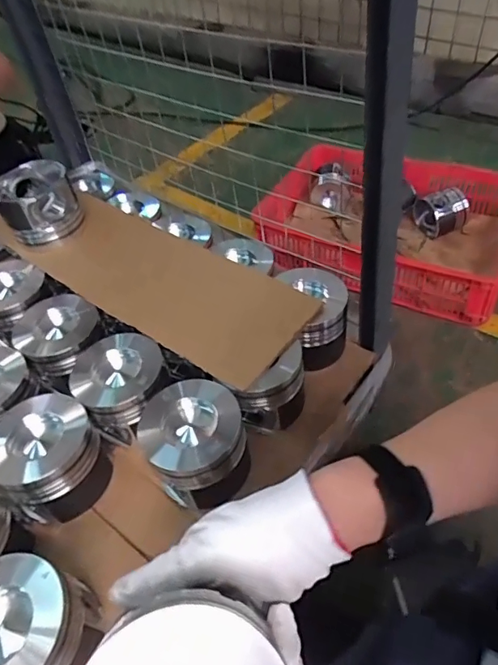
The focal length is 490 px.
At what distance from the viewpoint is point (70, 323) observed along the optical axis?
69.0cm

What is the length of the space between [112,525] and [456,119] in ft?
5.293

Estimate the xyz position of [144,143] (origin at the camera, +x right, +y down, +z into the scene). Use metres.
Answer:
(-0.166, -0.301, 0.774)

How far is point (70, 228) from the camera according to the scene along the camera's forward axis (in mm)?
783

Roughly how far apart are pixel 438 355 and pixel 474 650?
2.427 feet

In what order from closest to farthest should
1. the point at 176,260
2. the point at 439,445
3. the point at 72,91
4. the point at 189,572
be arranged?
the point at 189,572 → the point at 439,445 → the point at 176,260 → the point at 72,91

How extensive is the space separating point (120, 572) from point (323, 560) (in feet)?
0.994

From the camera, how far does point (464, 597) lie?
38.0 cm

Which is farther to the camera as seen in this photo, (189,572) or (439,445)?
(439,445)

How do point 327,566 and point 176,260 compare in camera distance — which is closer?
point 327,566

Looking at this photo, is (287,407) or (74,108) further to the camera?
(74,108)

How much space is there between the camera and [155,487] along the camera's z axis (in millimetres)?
604

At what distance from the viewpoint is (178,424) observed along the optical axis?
0.569m

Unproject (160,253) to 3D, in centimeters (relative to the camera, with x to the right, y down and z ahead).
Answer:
(-12.7, -11.5, 71.1)

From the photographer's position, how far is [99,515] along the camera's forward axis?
0.594 meters

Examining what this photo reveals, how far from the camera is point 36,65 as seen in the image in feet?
2.659

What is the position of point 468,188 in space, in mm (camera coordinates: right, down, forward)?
(585, -383, 1255)

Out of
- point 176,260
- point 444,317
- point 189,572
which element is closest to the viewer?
point 189,572

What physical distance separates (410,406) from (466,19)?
1.548 metres

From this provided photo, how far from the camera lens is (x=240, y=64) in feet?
1.832

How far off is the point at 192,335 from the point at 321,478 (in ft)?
1.032

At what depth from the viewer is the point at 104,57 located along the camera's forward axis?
694 mm

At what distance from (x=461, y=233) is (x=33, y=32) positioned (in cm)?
104.7
